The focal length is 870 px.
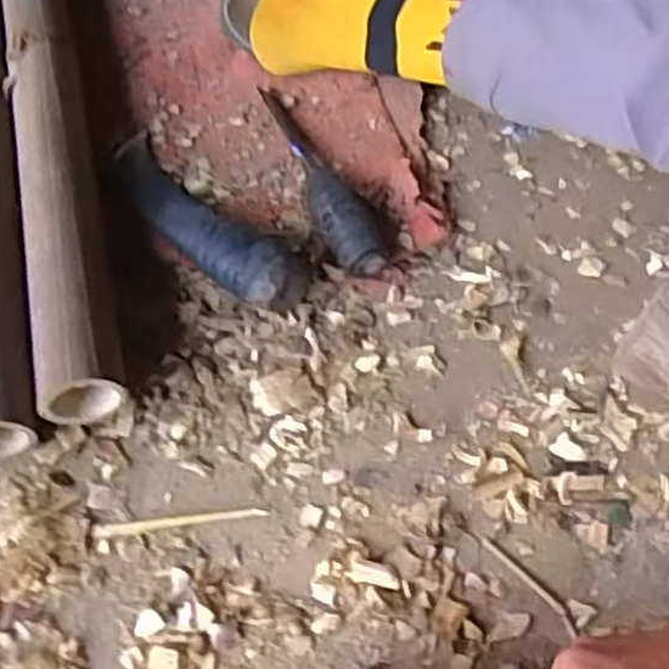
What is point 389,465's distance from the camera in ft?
1.767

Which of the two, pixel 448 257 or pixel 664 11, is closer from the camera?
pixel 664 11

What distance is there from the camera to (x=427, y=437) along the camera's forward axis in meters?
0.543

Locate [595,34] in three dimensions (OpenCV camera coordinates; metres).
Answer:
(0.159, -0.182, 0.515)

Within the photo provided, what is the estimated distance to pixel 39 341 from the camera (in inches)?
20.29

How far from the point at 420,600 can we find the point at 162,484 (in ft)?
0.543

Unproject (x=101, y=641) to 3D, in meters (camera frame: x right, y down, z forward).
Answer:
(-0.125, 0.165, 0.487)

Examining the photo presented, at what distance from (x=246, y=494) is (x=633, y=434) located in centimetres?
24.0

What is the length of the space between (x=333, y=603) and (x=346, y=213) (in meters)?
0.247

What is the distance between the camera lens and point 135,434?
0.546 meters

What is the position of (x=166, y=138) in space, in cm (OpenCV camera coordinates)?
(-12.8, -15.0, 66.1)

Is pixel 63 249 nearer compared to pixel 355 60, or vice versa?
pixel 63 249

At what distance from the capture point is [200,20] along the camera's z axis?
28.38 inches

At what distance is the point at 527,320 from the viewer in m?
0.584

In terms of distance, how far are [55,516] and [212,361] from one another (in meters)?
0.131

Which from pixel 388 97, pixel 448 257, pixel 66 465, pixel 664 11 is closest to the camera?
pixel 664 11

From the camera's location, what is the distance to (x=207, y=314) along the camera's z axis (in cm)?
58.6

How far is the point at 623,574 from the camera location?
50.3 cm

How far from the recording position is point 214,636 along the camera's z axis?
0.484 meters

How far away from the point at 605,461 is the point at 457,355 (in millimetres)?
112

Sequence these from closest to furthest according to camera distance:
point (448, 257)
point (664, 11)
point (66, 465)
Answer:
point (664, 11), point (66, 465), point (448, 257)

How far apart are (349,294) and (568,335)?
150 millimetres
